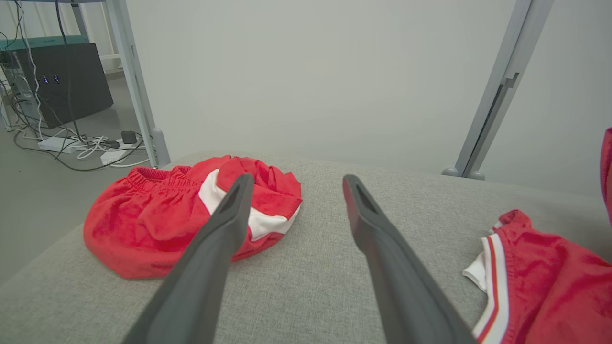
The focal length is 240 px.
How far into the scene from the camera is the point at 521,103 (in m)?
0.537

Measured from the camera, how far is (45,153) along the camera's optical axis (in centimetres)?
111.0

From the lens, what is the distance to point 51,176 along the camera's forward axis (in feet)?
3.091

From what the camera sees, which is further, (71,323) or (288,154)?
(288,154)

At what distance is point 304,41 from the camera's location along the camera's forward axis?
579 millimetres

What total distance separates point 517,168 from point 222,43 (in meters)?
0.858

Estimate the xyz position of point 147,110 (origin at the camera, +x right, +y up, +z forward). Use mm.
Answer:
(-547, 194, 789)

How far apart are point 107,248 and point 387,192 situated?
0.314 metres

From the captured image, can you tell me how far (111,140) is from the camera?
1.116 m

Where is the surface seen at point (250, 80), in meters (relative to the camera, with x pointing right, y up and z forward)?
(-0.158, 0.244, 0.656)

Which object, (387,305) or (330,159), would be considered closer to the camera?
(387,305)

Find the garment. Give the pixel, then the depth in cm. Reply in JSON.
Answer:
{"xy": [550, 276], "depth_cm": 18.0}

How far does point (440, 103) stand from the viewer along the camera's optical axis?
579 mm

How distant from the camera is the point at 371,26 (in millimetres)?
533

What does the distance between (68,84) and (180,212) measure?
1823 millimetres

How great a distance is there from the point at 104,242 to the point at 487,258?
342mm

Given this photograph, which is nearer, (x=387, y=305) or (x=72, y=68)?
(x=387, y=305)

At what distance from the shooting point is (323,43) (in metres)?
0.572

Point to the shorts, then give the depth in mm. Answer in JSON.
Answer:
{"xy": [158, 224], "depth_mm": 217}
